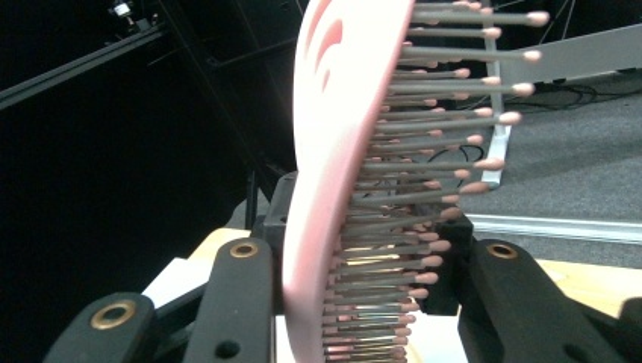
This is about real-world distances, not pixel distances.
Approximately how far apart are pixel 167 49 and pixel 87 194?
1.995 ft

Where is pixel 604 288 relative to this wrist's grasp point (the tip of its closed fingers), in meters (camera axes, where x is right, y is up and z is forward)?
(0.258, -0.094, 0.194)

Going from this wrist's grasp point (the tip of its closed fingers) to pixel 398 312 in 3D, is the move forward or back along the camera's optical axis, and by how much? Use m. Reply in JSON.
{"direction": "back", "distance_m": 0.033}

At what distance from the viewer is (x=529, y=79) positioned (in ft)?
4.406

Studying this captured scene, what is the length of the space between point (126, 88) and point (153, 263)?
636 millimetres

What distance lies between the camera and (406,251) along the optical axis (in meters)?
0.072

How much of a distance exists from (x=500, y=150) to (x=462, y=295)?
1533 millimetres

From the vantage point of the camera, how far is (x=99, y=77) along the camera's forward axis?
105.1 centimetres

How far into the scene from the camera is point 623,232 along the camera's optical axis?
0.951 metres

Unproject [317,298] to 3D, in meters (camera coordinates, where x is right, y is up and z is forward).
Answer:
(-0.001, -0.023, 0.064)

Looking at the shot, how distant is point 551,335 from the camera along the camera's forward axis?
4.9 centimetres

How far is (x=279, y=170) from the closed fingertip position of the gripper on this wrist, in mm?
1468

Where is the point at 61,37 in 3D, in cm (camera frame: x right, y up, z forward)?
(-81.2, 45.1, 102.4)

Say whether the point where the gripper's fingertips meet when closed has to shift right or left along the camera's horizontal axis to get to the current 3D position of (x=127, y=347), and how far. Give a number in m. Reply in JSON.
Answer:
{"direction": "left", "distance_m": 0.037}

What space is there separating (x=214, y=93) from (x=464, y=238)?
1.367 m

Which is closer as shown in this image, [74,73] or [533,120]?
[74,73]

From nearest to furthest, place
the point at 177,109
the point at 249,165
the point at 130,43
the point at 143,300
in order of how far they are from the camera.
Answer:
the point at 143,300 → the point at 130,43 → the point at 177,109 → the point at 249,165

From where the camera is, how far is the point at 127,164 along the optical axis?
1133 millimetres

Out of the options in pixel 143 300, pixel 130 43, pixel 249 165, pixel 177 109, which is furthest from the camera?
pixel 249 165

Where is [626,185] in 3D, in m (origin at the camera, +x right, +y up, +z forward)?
(1.006, -0.015, 1.075)

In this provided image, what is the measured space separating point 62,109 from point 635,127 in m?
2.001

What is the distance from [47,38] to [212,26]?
0.526 meters

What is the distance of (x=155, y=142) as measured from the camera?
1216mm

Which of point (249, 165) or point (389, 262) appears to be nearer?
point (389, 262)

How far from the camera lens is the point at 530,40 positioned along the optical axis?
4.621 feet

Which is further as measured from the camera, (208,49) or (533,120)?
(533,120)

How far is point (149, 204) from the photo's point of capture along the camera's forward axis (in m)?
1.198
